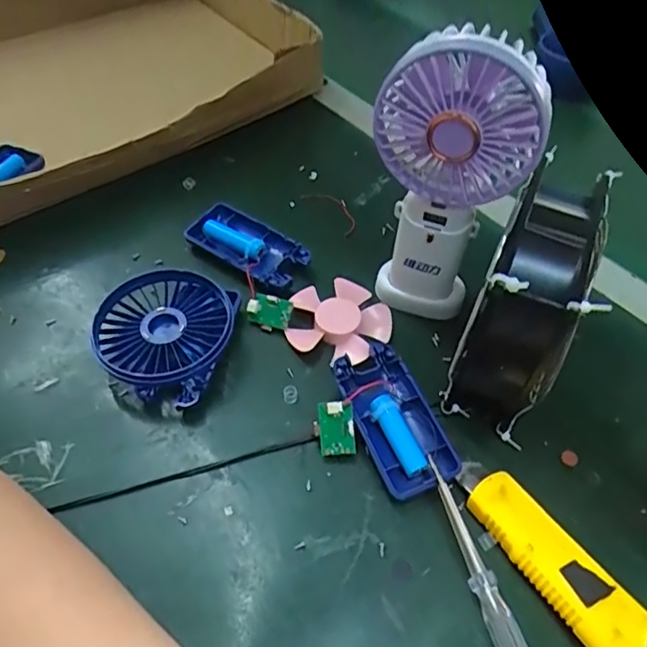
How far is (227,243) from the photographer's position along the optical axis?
430 mm

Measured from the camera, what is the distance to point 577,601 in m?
0.28

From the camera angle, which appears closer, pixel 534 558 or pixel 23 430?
pixel 534 558

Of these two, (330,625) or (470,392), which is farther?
(470,392)

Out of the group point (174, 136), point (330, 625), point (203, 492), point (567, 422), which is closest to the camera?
point (330, 625)

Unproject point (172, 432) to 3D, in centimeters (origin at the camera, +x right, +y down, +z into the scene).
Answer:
(-9.2, 6.6, 34.6)

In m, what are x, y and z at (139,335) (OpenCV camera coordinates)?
(-0.116, 0.008, 0.357)

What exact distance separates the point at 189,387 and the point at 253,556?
0.11 meters

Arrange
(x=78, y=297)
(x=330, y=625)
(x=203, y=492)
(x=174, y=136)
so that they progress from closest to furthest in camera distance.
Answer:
(x=330, y=625), (x=203, y=492), (x=78, y=297), (x=174, y=136)

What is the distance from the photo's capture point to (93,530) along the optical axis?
1.003 ft

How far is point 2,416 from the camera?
0.34 m

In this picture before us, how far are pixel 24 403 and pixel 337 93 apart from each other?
1.408 feet

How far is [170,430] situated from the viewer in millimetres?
346

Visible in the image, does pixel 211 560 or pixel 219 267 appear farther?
pixel 219 267

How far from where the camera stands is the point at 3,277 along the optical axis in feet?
1.34

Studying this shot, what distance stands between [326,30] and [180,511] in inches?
30.13

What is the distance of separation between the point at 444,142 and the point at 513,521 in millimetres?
203

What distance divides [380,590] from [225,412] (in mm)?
139

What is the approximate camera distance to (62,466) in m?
0.33

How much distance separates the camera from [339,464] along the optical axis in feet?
1.10

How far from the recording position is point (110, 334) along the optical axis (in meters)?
0.36

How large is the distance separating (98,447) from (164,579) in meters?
0.09

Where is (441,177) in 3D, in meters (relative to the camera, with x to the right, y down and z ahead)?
(0.067, -0.082, 0.322)
